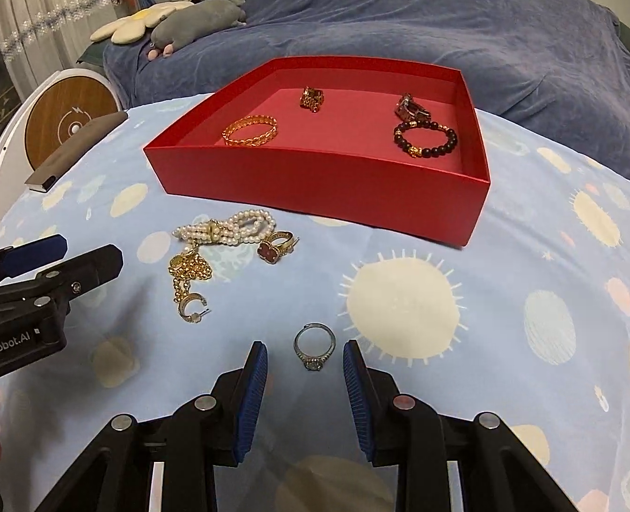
Q1. How much distance separates the camera from the spot at (x=447, y=197)?
[A] 14 cm
[B] 25 cm
[C] 47 cm
A1. [A]

Q2. Looking at this photo, what's the depth of the spot at (x=528, y=147)?
[A] 8 cm
[B] 13 cm
[C] 23 cm
A2. [C]

Q3. How much is the distance from the spot at (x=447, y=197) to the spot at (x=84, y=172)?
[A] 29 cm
[B] 20 cm
[C] 43 cm
A3. [C]

Q4. How far off is the spot at (x=84, y=172) from whoever took this picture?
[A] 30 cm
[B] 64 cm
A4. [A]

Q5. What depth would a depth sensor at the camera report for the spot at (x=326, y=88)?
[A] 10 cm
[B] 33 cm
[C] 60 cm
[D] 18 cm
A5. [B]

Q6. Any idea how far the spot at (x=161, y=402) is from the spot at (x=472, y=437)?
[A] 5 cm
[B] 14 cm
[C] 22 cm
[D] 9 cm
A6. [B]

Q7. Which has the lower depth value, the spot at (x=469, y=384) or the spot at (x=472, y=437)?
[A] the spot at (x=469, y=384)
[B] the spot at (x=472, y=437)
A7. [B]

Q8. please estimate depth for the spot at (x=161, y=402)
[A] 21 cm
[B] 12 cm
[C] 37 cm
[D] 7 cm
A8. [B]

